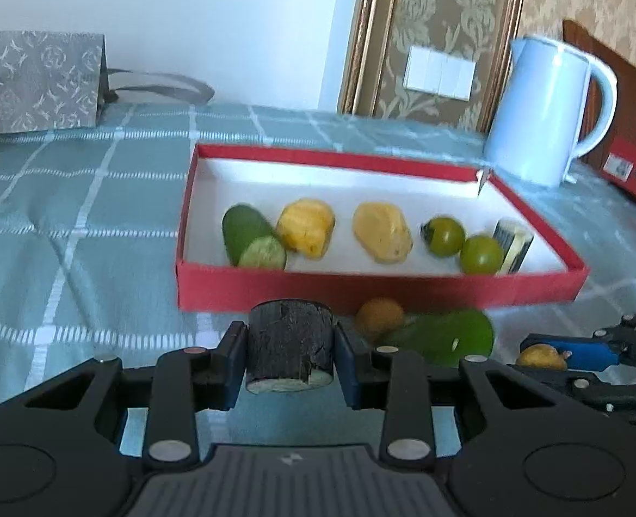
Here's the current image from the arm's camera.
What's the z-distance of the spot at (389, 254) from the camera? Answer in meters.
The camera is 0.295 m from the spot at (389, 254).
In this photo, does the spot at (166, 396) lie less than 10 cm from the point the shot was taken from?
yep
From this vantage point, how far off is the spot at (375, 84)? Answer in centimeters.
Around 73.4 cm.
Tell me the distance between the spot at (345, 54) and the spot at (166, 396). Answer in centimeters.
They're about 74.9 cm apart.
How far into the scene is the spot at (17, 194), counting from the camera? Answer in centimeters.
Looks like 28.2 cm.
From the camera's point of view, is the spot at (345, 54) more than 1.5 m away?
nope
